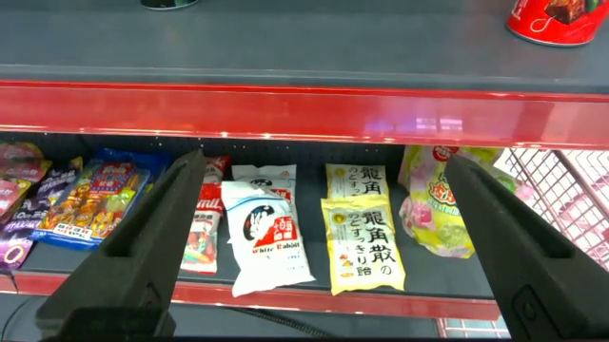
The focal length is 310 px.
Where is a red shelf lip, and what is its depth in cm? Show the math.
Position in the image: (304, 109)
Edge pixels: (303, 139), (305, 88)
Span in the image = √((305 − 303)² + (139 − 88)²) = 51 px
Actual span ≈ 3.4 cm
Distance = focal length × actual span ÷ span in the image = 310 × 3.4 ÷ 51 = 20.7 cm
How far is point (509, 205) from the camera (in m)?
0.097
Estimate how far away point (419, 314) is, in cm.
45.2
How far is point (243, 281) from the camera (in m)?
0.432
